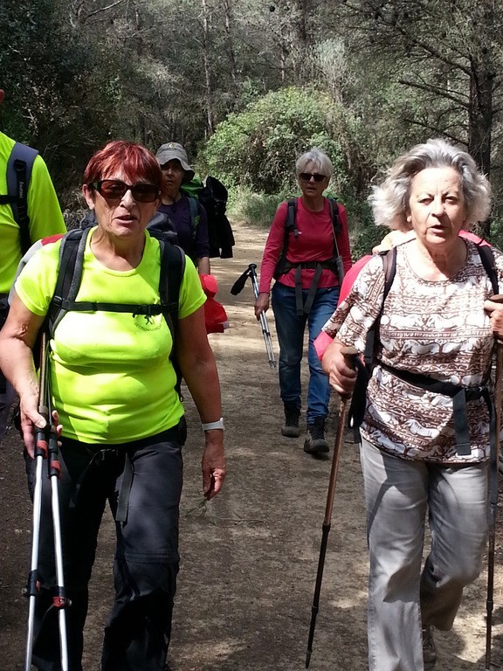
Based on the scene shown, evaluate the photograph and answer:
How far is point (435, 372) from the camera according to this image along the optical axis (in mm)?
3213

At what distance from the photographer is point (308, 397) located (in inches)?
279

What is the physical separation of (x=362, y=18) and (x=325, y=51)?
24.1 m

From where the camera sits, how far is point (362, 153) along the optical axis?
2923cm

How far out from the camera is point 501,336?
3143 mm

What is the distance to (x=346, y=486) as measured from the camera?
20.7 ft

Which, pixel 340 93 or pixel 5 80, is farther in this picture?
pixel 340 93

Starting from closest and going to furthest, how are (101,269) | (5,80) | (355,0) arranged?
1. (101,269)
2. (355,0)
3. (5,80)

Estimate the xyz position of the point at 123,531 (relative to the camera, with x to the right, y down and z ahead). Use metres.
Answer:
(-0.40, 0.62, 2.99)

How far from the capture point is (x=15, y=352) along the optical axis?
3041mm

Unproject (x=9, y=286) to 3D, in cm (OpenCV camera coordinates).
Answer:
(-98, -20, 381)

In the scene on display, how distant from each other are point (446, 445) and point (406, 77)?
33.7 feet

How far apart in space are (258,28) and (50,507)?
148 ft

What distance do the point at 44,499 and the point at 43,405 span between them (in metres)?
0.30

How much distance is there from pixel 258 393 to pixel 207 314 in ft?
13.2

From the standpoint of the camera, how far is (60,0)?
21.8 m

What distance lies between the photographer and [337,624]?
4.30 m

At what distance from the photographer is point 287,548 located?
518 centimetres

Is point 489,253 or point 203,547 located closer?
point 489,253

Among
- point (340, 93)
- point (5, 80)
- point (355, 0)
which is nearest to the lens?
point (355, 0)

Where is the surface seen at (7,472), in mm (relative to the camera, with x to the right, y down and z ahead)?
(-1621, 908, 6281)

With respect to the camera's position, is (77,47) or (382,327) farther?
(77,47)

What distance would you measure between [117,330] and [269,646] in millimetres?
1808
